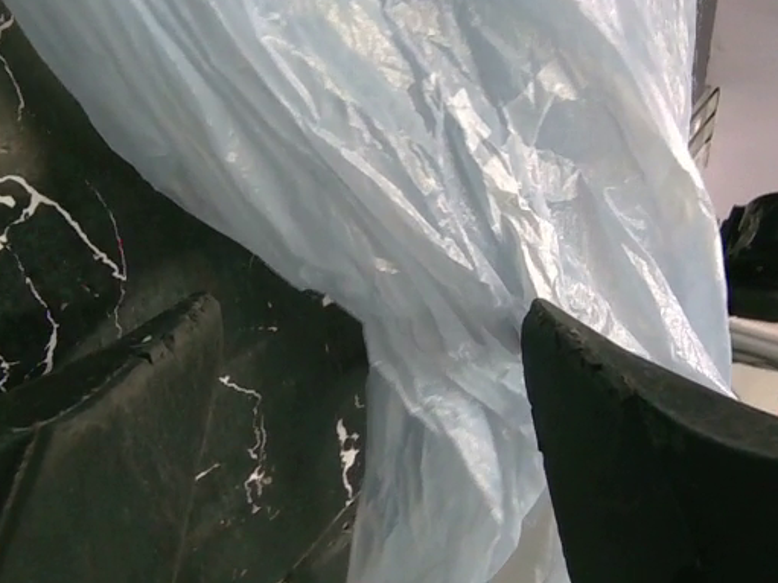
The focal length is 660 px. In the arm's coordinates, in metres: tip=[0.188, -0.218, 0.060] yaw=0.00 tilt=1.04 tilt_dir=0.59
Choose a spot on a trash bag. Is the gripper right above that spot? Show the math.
Trash bag: pixel (366, 44)
Spot straight below the gripper: (368, 311)
Error right in the picture ≈ -0.001 m
Error up in the picture ≈ 0.059 m
Picture right, in the arm's axes = (cos(yaw), sin(yaw)) = (cos(0.00), sin(0.00)) = (1.000, 0.000)
Picture up, in the arm's axes = (-sin(yaw), cos(yaw)) = (0.000, 1.000)
Move = error right × picture right + error up × picture up = -0.001 × (1.000, 0.000) + 0.059 × (0.000, 1.000) = (-0.001, 0.059) m
New position = tip + move = (0.188, -0.218) + (-0.001, 0.059) = (0.187, -0.159) m
Distance to move = √((-0.001)² + 0.059²) = 0.059 m
Lined up (within 0.02 m)? 0.059 ≥ 0.02, so no
